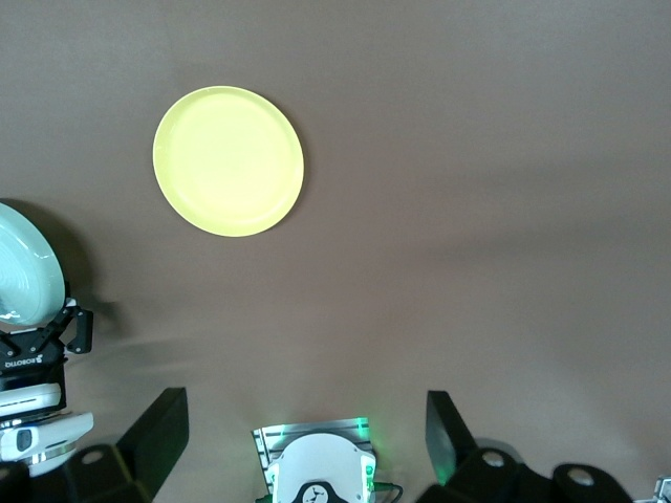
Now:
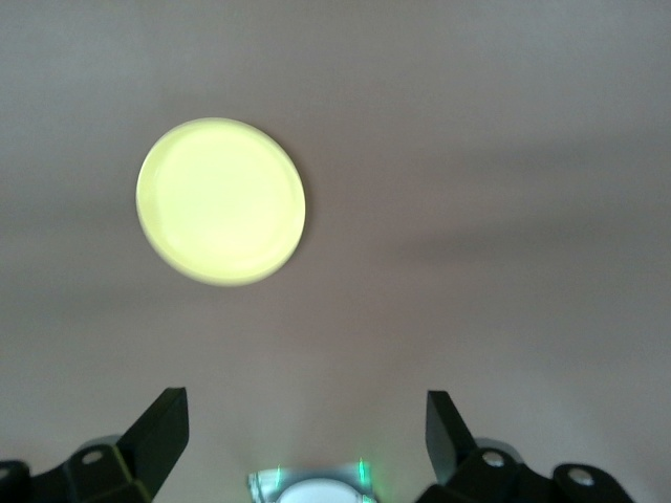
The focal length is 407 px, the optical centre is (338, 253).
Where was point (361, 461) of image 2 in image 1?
[360, 417]
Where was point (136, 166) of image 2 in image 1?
[155, 129]
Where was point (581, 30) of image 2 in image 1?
[548, 3]
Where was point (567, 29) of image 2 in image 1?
[536, 2]
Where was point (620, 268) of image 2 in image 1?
[594, 225]
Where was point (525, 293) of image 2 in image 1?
[507, 249]
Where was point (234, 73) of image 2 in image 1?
[241, 45]
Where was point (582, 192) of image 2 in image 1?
[556, 152]
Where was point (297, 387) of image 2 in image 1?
[298, 340]
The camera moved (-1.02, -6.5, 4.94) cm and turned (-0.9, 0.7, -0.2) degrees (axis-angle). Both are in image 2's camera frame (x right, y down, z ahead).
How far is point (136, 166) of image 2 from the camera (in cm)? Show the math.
Same point in image 1: (155, 129)
Lens distortion: small
Corrected for the turn = (155, 129) rotated by (0.9, -0.7, 0.2) degrees = (149, 121)
Shift in y = 121 − 166 = -45 px
Pixels from centre = 121 − 253 = -132 px
Depth = (focal length × move down − pixels from centre × move ahead) ÷ shift = (407 × (-6.5) − (-132) × 4.94) ÷ (-45) = (-2645.5 − (-652.08)) ÷ (-45) = -1993.42 ÷ (-45) = 44.3 cm
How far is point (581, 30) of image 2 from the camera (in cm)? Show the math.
Same point in image 1: (548, 3)
Lens distortion: small
Corrected for the turn = (548, 3) rotated by (0.9, -0.7, 0.2) degrees = (545, -4)
Shift in x = 545 − 581 = -36 px
Pixels from centre = 545 − 338 = 207 px
Depth = (focal length × move right − pixels from centre × move ahead) ÷ shift = (407 × (-1.02) − 207 × 4.94) ÷ (-36) = (-415.14 − 1022.58) ÷ (-36) = -1437.72 ÷ (-36) = 39.9 cm
